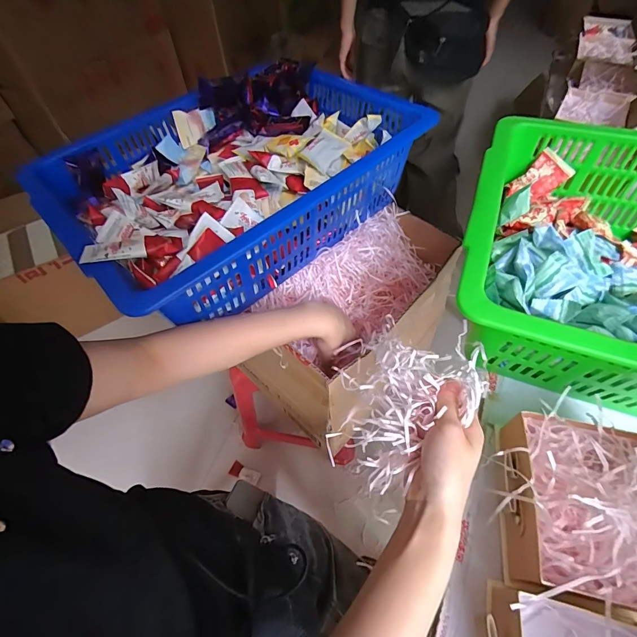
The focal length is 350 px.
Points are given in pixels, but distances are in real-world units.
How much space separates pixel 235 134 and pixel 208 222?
0.739 ft

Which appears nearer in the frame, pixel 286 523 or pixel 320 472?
pixel 286 523

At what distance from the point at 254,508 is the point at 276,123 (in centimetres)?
58.7

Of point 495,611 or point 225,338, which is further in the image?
point 225,338

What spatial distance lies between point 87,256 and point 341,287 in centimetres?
33.6

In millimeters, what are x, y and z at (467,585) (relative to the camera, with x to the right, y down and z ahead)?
(128, 230, 300)

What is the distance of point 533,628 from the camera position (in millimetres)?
281

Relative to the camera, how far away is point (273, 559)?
16.15 inches

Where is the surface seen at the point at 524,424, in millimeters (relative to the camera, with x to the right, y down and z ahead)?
(194, 100, 328)

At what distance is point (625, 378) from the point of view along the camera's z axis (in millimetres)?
321

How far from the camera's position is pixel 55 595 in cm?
18.9

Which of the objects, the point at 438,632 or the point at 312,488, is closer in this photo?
the point at 438,632

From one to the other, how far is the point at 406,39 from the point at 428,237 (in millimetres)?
537

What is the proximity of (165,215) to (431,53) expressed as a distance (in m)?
0.753

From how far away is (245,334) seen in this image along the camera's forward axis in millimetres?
405

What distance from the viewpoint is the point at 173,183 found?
21.21 inches

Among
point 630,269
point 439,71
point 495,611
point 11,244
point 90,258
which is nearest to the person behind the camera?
point 495,611

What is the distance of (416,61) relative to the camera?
823 millimetres

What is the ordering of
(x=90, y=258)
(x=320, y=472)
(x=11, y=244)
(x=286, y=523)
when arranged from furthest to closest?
(x=11, y=244), (x=320, y=472), (x=286, y=523), (x=90, y=258)

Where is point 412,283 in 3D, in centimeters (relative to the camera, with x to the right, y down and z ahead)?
(15.9, -5.9, 59.0)

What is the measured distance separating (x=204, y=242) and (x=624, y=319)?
0.447 m

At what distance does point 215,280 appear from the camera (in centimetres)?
39.3

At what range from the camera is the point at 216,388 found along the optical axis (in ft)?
3.674
